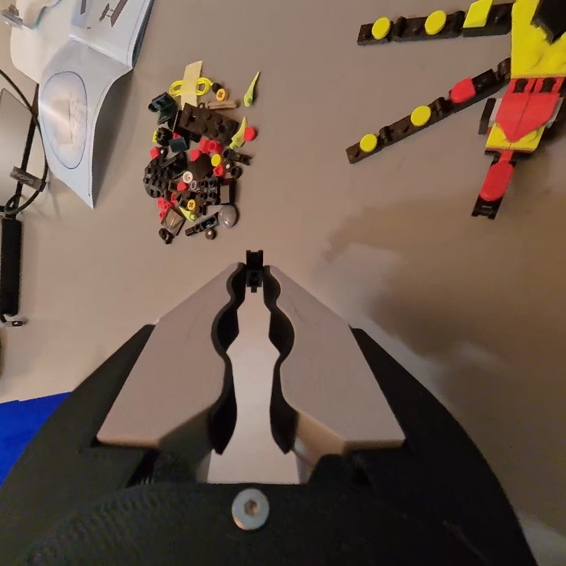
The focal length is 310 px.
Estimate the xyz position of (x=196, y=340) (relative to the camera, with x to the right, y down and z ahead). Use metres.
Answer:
(-0.025, 0.017, 0.087)

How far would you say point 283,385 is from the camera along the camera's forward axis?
76mm

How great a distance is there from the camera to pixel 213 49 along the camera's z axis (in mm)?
221

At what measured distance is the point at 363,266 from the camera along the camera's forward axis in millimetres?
175

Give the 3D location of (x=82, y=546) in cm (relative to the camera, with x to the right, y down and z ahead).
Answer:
(-2.9, 3.9, 4.2)

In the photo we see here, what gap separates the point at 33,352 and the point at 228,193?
36.0 centimetres

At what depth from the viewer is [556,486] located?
0.451 ft

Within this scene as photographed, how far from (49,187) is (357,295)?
0.366 meters

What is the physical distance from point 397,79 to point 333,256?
0.302ft

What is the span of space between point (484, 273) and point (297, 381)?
0.381 feet

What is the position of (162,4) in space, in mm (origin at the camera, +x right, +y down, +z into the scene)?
(-95, -215, 245)

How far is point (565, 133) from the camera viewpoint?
137mm

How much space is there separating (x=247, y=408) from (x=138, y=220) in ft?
0.595

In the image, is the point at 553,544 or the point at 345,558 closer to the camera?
the point at 345,558

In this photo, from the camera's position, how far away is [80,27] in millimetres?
285

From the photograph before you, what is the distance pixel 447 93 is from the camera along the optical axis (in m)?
0.156

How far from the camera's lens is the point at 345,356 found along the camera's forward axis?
0.085 meters

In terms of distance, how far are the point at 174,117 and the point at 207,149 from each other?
0.164 ft

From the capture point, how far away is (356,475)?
6.1 cm
